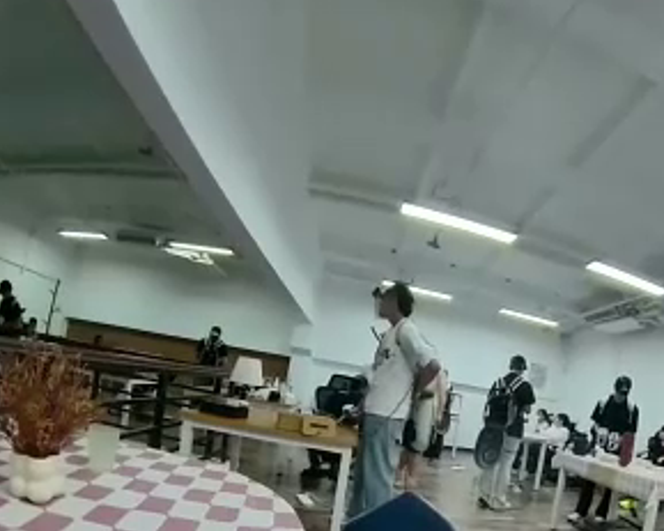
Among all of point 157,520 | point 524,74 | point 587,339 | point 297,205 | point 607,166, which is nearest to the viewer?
point 157,520

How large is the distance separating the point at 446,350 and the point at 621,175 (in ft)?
13.338

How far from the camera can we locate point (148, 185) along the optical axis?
5344 mm

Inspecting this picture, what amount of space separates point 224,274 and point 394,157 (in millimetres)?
3789

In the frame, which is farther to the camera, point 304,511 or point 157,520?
point 304,511

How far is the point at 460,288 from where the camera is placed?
239.39 inches

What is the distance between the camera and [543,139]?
10.202ft

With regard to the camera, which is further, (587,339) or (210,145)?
(587,339)

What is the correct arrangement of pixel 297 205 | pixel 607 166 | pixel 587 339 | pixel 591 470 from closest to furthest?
pixel 591 470 < pixel 607 166 < pixel 297 205 < pixel 587 339

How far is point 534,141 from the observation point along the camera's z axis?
3183 mm

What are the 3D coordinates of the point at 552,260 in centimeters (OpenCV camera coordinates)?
(310.8, -23.9, 445.6)

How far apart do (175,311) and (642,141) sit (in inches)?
276.20

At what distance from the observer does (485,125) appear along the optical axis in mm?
3261

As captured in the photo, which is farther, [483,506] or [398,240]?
[398,240]

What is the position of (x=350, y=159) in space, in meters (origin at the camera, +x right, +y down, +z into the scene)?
(0.184, -1.254, 4.337)

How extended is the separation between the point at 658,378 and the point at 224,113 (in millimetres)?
6314

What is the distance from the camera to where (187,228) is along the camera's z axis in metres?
6.486

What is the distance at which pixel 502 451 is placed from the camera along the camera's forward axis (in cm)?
298.0

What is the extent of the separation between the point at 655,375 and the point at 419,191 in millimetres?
4685

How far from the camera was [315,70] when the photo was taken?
3.289 meters

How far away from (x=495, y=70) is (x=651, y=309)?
4254 mm

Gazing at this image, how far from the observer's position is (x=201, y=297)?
6.408 m

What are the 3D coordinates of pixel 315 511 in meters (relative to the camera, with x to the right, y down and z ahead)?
(-0.239, 1.864, 2.317)
